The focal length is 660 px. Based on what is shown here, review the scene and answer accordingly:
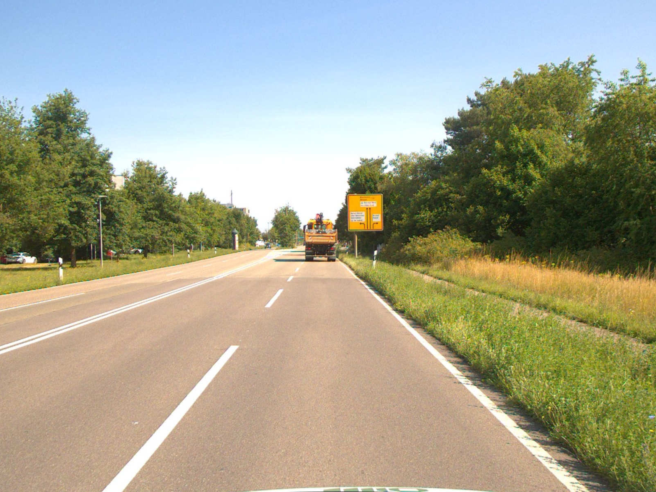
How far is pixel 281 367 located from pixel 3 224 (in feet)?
122

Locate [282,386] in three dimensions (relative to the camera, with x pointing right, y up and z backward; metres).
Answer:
(-0.49, -1.47, -7.25)

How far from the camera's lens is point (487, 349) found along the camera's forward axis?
25.9 feet

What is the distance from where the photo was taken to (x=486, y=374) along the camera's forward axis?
779 centimetres

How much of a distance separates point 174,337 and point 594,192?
28812mm

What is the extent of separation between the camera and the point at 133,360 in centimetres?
868

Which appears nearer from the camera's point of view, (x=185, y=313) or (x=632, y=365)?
(x=632, y=365)

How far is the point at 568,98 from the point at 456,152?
376 inches

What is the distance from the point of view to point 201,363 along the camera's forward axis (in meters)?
8.47

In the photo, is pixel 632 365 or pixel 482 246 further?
pixel 482 246

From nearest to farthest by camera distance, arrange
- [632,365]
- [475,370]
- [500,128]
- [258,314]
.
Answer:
[632,365], [475,370], [258,314], [500,128]

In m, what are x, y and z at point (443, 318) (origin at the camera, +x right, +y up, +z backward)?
(2.03, -1.22, -11.66)

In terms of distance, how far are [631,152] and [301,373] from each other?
2825 centimetres

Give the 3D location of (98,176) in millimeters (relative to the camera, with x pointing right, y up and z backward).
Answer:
(-19080, 5523, -55390)

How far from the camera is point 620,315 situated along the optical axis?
12.5 meters

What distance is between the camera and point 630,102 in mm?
31808

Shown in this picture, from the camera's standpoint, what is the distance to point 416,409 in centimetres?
626

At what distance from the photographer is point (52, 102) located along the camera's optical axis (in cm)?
5636

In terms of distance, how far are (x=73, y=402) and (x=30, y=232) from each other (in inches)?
1663

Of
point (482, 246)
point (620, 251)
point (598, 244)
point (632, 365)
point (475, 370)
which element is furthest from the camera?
point (482, 246)

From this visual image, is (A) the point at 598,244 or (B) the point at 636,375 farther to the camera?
(A) the point at 598,244

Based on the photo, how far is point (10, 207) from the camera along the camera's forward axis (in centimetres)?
4374

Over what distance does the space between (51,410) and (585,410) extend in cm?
468
